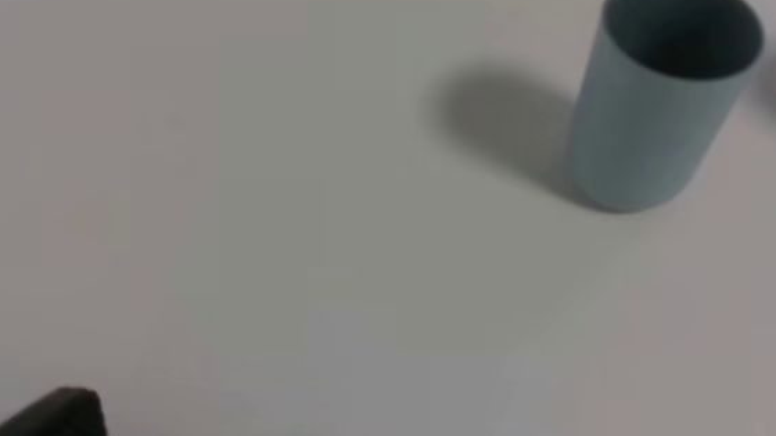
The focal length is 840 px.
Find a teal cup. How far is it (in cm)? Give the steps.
Position in the image: (678, 44)
Opposite edges: (584, 73), (727, 113)
Size in the image = √((727 − 584)² + (113 − 73)²) = 148 px
True size ≈ 5.8 cm
Depth = focal length × true size ÷ size in the image = 840 × 5.8 ÷ 148 = 32.9 cm
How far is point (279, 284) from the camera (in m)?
0.35
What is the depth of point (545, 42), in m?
0.45
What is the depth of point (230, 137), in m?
0.40
